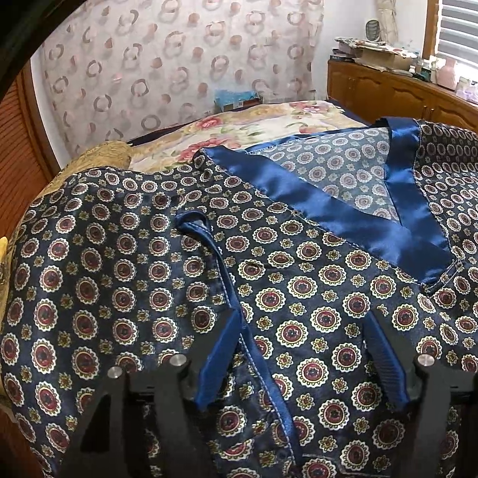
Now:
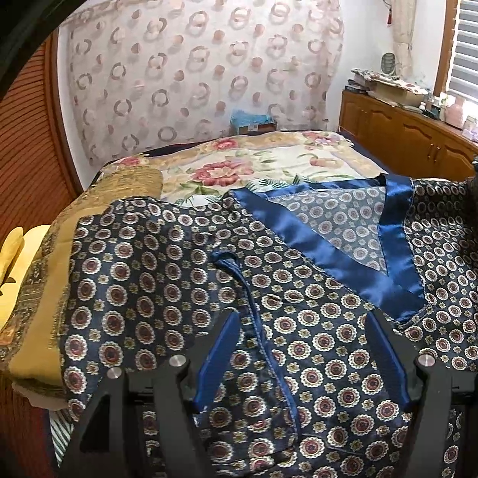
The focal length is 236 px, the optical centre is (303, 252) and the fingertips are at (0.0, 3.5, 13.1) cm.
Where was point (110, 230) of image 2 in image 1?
[57, 206]
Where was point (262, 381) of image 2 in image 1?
[241, 384]
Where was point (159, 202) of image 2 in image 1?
[119, 171]
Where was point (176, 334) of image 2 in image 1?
[128, 323]
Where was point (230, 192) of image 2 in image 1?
[201, 150]
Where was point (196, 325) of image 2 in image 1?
[154, 310]
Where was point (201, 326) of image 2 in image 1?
[160, 310]
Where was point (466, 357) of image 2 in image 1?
out of view
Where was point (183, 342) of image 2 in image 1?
[137, 333]
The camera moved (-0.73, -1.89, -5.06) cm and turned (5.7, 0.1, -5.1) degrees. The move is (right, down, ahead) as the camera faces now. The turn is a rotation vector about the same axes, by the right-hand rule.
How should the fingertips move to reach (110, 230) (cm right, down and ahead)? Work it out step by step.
In image 1: (57, 206)
Lens distortion: too large to triangulate
Depth ≈ 14.3 cm
Right of the camera ≈ -15.7 cm
Down from the camera ≈ -1.8 cm
Offset = (right, down, depth) − fingertips = (-15.7, -1.8, 14.3) − (0.0, 3.5, 13.1) = (-15.7, -5.3, 1.2) cm
Is that point where the fingertips would close? no
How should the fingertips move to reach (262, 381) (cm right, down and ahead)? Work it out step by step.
In image 1: (241, 384)
Lens distortion: too large to triangulate
Depth ≈ 13.7 cm
Right of the camera ≈ -2.7 cm
Down from the camera ≈ 8.5 cm
Offset = (right, down, depth) − fingertips = (-2.7, 8.5, 13.7) − (0.0, 3.5, 13.1) = (-2.7, 5.0, 0.6) cm
Is that point where the fingertips would close? no
